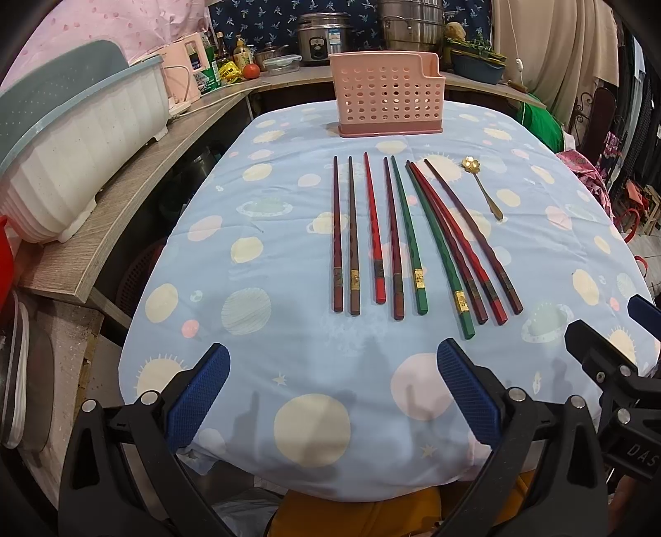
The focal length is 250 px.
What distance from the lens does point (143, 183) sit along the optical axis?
26.1 centimetres

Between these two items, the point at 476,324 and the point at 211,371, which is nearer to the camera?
the point at 211,371

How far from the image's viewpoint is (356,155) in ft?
1.121

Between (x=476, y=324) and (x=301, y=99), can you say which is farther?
(x=301, y=99)

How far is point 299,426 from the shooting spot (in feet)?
0.483

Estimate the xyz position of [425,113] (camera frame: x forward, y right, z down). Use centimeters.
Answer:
(35.0, 15.8, -26.0)

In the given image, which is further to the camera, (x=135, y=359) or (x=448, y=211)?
(x=448, y=211)

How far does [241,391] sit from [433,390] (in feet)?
0.457

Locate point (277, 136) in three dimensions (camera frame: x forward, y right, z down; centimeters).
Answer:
(42.6, -10.2, -24.9)

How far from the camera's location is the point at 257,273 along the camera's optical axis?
0.231 metres

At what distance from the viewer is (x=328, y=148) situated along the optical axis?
0.365 m

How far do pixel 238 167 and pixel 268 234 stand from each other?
18.5 centimetres

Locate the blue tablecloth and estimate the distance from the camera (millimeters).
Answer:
(256, 331), 195 millimeters

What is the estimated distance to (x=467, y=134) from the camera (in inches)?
14.47

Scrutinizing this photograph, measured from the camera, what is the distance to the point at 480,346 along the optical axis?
0.163 meters

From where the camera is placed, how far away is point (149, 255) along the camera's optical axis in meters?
0.548

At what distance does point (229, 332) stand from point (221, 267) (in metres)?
0.075

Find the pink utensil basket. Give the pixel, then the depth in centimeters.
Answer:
(388, 98), 32.9 centimeters

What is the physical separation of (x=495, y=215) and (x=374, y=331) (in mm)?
197

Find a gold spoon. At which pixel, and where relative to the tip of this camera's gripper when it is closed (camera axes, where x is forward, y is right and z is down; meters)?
[481,187], offset (0.143, 0.192, -0.138)
